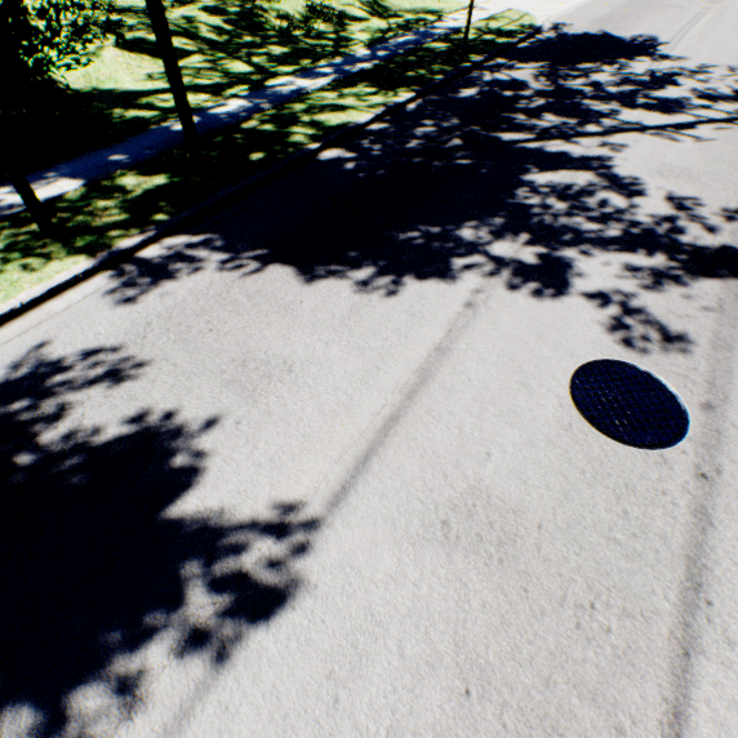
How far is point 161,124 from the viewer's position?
8.50 metres

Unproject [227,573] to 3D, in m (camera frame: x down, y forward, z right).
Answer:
(1.60, 3.19, -1.11)

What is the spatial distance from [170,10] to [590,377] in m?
16.5

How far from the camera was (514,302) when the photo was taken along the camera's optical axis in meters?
5.34

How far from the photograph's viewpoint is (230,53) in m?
11.8

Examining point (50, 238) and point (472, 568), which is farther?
point (50, 238)

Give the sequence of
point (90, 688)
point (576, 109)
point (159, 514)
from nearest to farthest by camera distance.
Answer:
point (90, 688)
point (159, 514)
point (576, 109)

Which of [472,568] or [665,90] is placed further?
[665,90]

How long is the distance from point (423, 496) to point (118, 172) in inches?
297

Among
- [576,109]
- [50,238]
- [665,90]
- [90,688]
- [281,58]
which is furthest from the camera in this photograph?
[281,58]

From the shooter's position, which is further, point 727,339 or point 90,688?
point 727,339

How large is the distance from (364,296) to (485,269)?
70.1 inches

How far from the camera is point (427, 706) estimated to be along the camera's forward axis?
273 centimetres

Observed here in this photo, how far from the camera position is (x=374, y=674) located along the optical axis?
9.27 feet

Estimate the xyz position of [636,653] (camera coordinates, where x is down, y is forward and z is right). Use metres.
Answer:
(2.02, 2.98, 1.90)

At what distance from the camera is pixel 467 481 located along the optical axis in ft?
12.3

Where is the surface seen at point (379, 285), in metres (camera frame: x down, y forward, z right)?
(-1.10, 5.49, 0.14)

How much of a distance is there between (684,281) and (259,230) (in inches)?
237

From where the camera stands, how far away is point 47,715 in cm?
260

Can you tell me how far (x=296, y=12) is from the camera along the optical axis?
14231 millimetres

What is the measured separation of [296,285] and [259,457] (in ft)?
8.27

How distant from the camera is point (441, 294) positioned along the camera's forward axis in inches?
213

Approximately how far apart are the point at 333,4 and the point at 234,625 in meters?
19.3
